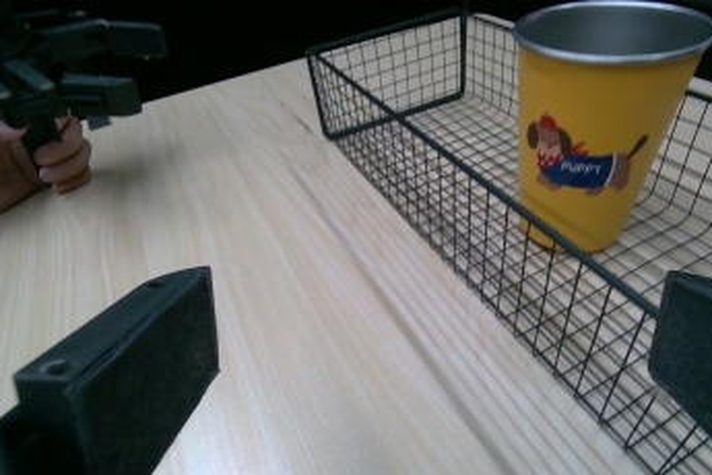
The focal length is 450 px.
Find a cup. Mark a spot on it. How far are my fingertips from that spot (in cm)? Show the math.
Where the fingertips would meet: pixel (422, 273), depth ~ 11.2 cm
Cup: pixel (603, 124), depth ~ 19.4 cm
Ahead = object depth - fingertip depth = 19.4 - 11.2 = 8.2 cm
Right of the fingertips ~ 8.5 cm
Down from the fingertips ~ -6.0 cm
Distance = sqrt(ahead**2 + right**2 + down**2) = sqrt(8.2**2 + 8.5**2 + (-6.0)**2) = 13.2 cm
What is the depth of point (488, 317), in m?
0.233
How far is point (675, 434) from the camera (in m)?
0.179
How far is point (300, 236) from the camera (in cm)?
30.0
